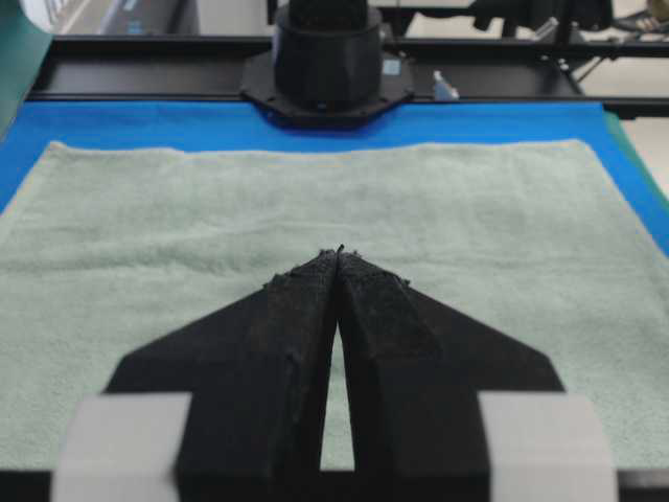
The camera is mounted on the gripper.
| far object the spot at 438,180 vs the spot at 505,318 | the spot at 438,180 |
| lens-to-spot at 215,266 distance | 18.9 inches |
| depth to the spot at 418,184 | 21.5 inches |
